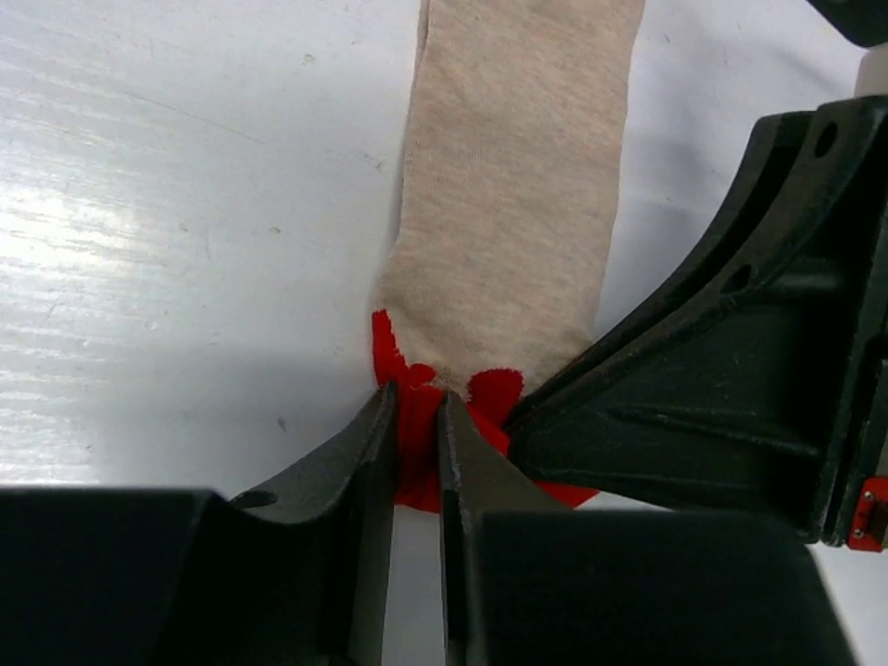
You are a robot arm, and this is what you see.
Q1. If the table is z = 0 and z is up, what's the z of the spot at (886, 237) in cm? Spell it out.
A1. nine centimetres

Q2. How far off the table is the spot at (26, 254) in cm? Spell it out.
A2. zero centimetres

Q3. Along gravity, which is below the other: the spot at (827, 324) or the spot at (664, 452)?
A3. the spot at (664, 452)

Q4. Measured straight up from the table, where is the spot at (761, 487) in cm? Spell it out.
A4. six centimetres

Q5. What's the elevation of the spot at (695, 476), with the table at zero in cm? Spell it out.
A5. five centimetres

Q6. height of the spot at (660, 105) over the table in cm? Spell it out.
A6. zero centimetres

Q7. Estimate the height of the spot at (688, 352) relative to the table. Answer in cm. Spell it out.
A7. six centimetres

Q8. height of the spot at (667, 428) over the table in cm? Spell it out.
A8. five centimetres

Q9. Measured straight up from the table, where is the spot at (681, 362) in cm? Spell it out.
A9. six centimetres

